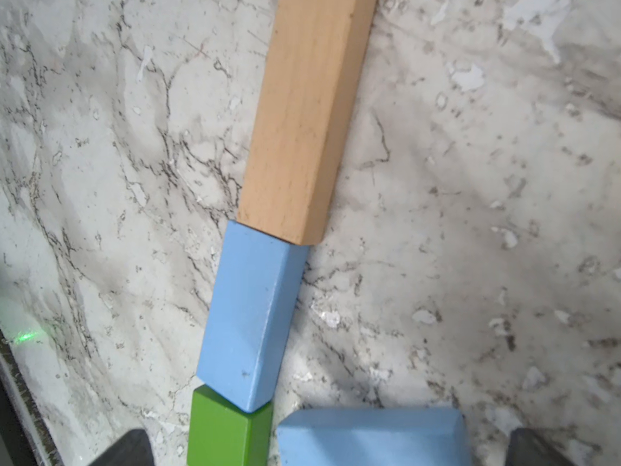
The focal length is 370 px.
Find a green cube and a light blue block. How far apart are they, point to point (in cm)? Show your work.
Green cube: pixel (227, 446), depth ~ 13.7 cm
Light blue block: pixel (251, 318), depth ~ 13.0 cm
Offset across the image ~ 4.7 cm
Depth offset = 13.7 - 13.0 = 0.7 cm
Total distance = sqrt(offset across the image**2 + depth offset**2) = sqrt(4.7**2 + 0.7**2) = 4.8 cm
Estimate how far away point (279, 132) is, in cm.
12.2
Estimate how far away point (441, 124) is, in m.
0.112
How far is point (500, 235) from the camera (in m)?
0.105
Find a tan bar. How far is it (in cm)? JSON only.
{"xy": [311, 85], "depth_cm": 11.6}
